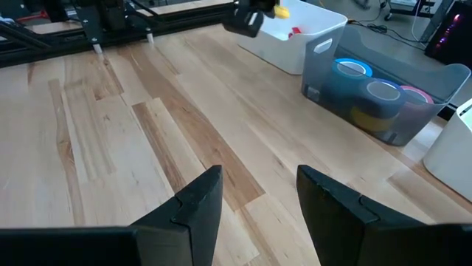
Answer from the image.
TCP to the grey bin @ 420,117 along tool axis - 18.0 cm
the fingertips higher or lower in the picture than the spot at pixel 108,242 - higher
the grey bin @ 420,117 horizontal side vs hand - right
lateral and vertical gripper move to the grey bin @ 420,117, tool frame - 20.5 cm right, then 2.8 cm down
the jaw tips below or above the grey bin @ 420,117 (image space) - below
